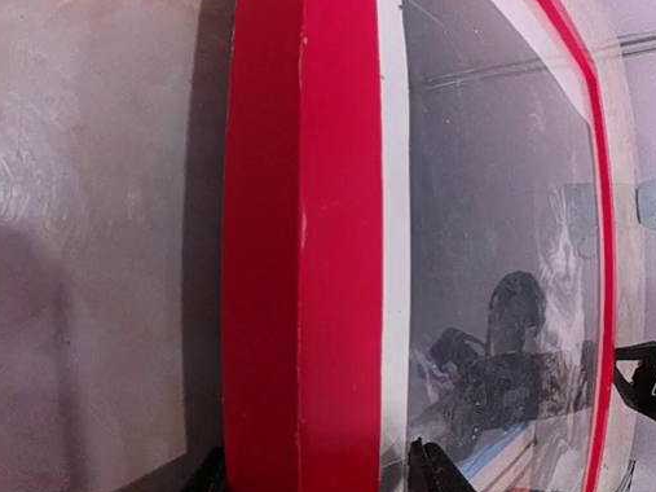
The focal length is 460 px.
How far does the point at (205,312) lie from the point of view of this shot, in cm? 10 centimeters.
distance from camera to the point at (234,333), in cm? 8 centimeters.
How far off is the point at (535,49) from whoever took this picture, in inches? 9 inches.
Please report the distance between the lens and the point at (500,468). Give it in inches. 7 inches.
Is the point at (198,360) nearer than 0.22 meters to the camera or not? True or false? True.
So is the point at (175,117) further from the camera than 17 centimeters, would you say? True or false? False.
